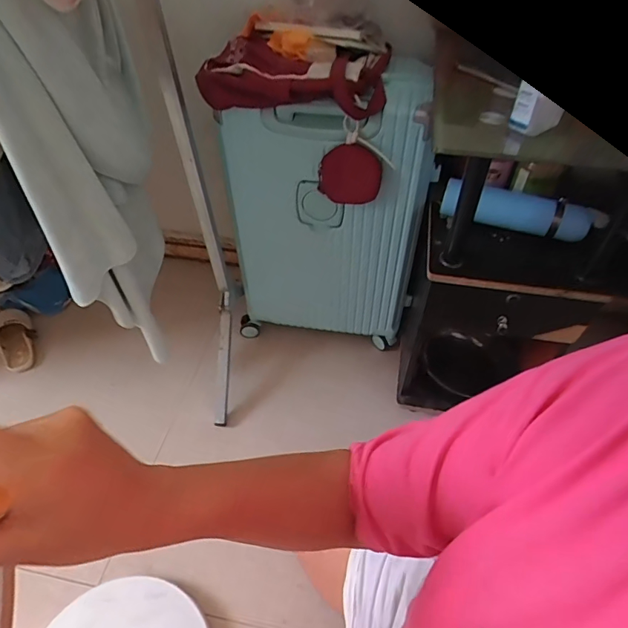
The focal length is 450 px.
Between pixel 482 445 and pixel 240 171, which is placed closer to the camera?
pixel 482 445

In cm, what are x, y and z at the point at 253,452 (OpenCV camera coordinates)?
(-14.8, 34.0, 109.5)

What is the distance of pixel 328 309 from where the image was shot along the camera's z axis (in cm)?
117.9

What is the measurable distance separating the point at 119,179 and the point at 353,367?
70.0 cm

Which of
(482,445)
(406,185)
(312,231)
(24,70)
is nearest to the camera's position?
(482,445)

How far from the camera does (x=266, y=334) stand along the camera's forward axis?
1244mm

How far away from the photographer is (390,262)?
1040 mm

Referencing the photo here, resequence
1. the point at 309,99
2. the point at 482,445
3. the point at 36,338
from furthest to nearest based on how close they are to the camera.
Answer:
the point at 36,338 → the point at 309,99 → the point at 482,445

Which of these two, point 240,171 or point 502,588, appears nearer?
point 502,588

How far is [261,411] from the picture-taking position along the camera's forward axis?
1.13m

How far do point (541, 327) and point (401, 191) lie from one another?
36.4 centimetres

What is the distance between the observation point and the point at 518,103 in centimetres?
53.2

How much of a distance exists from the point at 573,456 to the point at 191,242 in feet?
4.48

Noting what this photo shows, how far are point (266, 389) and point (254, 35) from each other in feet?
2.56

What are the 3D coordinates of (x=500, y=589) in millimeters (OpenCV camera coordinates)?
(96, 141, 229)

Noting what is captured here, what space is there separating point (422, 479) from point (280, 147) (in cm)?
68.7

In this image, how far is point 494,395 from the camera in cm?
30.0

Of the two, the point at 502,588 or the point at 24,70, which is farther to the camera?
the point at 24,70

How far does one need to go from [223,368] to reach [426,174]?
0.65 m

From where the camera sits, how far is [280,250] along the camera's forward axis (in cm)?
104.9

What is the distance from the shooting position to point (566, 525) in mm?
220

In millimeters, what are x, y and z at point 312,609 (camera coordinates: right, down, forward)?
(-3, 551, 834)

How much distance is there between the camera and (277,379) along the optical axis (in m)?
1.15
